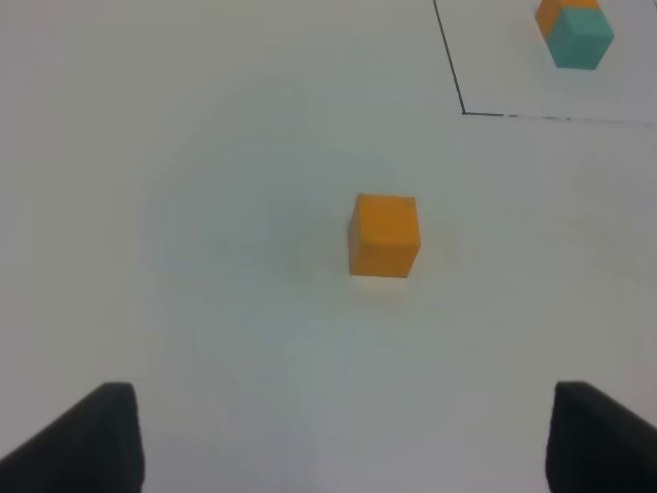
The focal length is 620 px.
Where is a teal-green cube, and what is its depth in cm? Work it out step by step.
Position in the image: (580, 38)
Edges: (549, 36), (611, 40)
Span in pixels = √((611 − 549)² + (40 − 36)²) = 62 px
True span ≈ 5.5 cm
Depth = focal length × true span ÷ span in pixels = 620 × 5.5 ÷ 62 = 55.0 cm
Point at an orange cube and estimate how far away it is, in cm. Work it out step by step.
Position in the image: (384, 226)
Edges: (382, 275), (387, 197)
Span in pixels = √((387 − 382)² + (275 − 197)²) = 78 px
True span ≈ 5.3 cm
Depth = focal length × true span ÷ span in pixels = 620 × 5.3 ÷ 78 = 42.1 cm
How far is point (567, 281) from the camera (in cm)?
43.9
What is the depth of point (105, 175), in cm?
44.0
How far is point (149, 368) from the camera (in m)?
0.359
